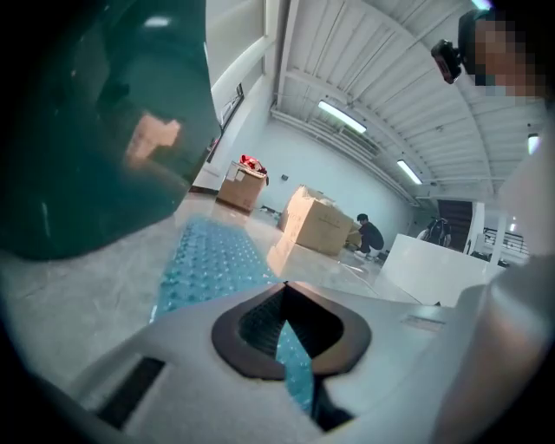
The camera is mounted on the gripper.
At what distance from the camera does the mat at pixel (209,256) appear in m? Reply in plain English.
Roughly 0.4 meters from the viewpoint.

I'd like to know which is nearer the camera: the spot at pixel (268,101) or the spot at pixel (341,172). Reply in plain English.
It looks like the spot at pixel (268,101) is nearer.

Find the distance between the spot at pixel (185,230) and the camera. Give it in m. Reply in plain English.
Approximately 0.5 meters.

